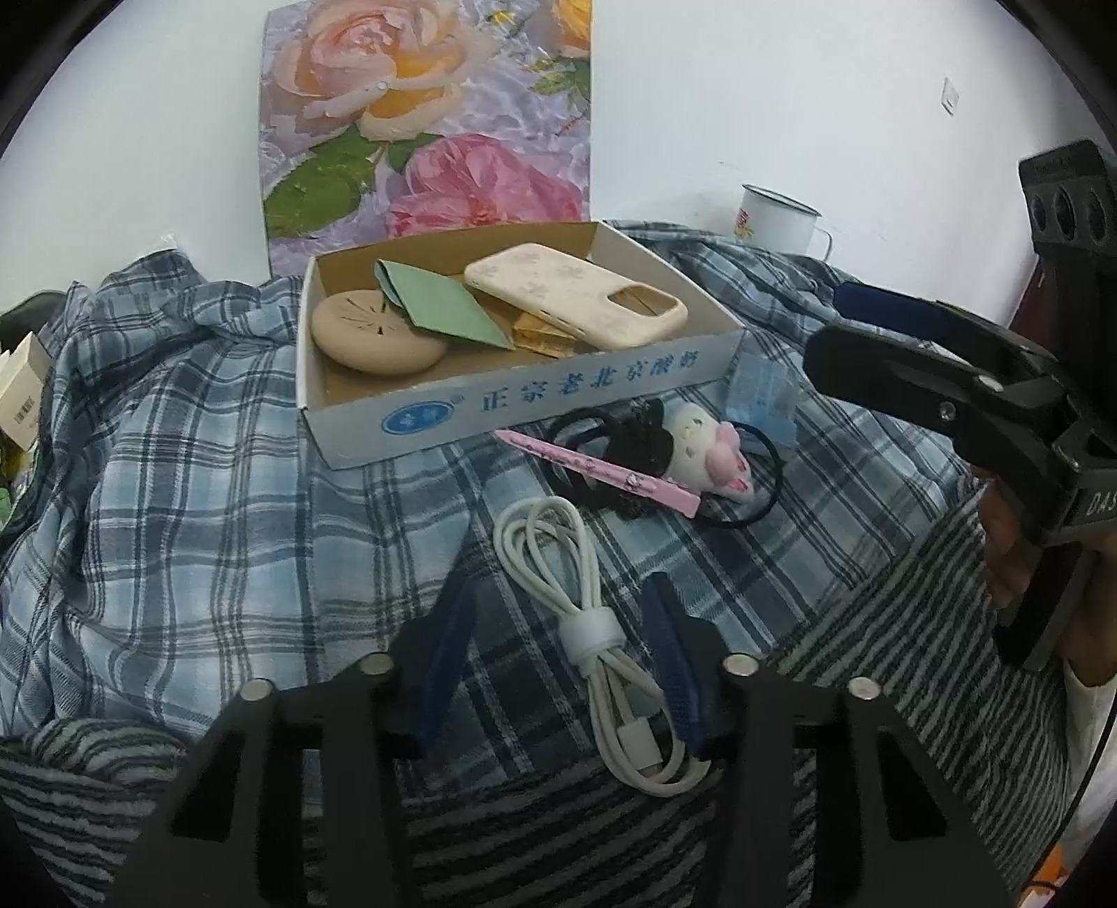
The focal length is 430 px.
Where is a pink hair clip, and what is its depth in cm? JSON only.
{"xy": [601, 472], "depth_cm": 16.4}
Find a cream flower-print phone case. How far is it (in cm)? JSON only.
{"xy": [580, 294], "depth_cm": 24.4}
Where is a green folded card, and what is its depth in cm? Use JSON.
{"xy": [447, 308], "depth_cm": 23.3}
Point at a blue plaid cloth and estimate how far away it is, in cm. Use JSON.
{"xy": [210, 503], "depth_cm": 15.9}
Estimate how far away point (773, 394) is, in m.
0.20
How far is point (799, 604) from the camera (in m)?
0.15
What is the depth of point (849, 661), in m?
0.12
